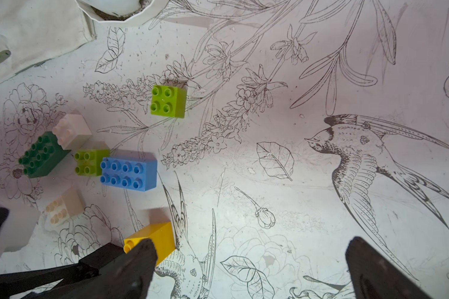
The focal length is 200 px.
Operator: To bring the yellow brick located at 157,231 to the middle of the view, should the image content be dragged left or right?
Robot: right
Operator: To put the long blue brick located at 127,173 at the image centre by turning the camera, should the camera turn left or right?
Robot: left
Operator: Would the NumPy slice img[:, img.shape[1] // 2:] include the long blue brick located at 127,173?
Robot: no
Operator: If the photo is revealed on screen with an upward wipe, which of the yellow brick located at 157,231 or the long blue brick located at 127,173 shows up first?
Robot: the yellow brick
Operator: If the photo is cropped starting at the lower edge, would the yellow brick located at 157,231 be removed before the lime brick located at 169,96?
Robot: yes
